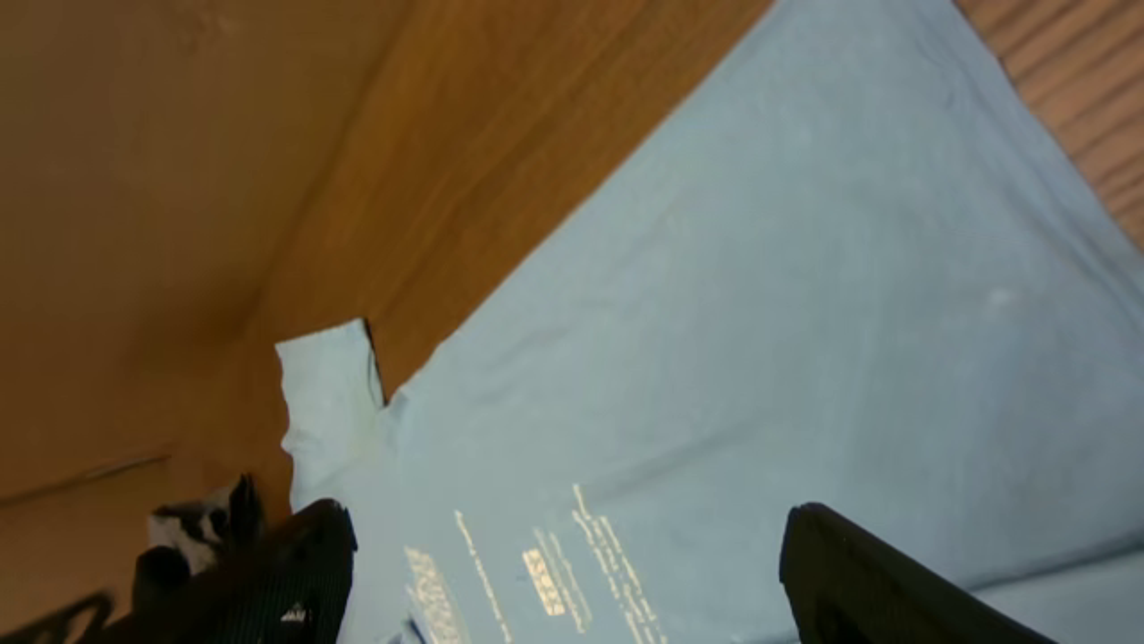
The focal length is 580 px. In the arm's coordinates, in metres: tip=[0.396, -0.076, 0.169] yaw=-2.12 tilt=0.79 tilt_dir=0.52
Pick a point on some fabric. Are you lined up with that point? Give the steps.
Fabric: pixel (819, 319)
Where the gripper would land if lowered vertically: (867, 384)
Gap right in the image ≈ -0.020 m
Gap up in the image ≈ 0.024 m
Image right, in the arm's axes = (cos(yaw), sin(yaw)) = (cos(-2.12), sin(-2.12)) = (-0.522, -0.853)
Image up, in the arm's axes = (-sin(yaw), cos(yaw)) = (0.853, -0.522)
Move = gap right · image right + gap up · image up = -0.020 · (-0.522, -0.853) + 0.024 · (0.853, -0.522) = (0.031, 0.005) m
Goal = tip + move = (0.396, -0.076) + (0.031, 0.005) = (0.427, -0.071) m
Length of the move = √(0.031² + 0.005²) = 0.031 m
Lined up (within 0.02 m)? 0.031 ≥ 0.02, so no
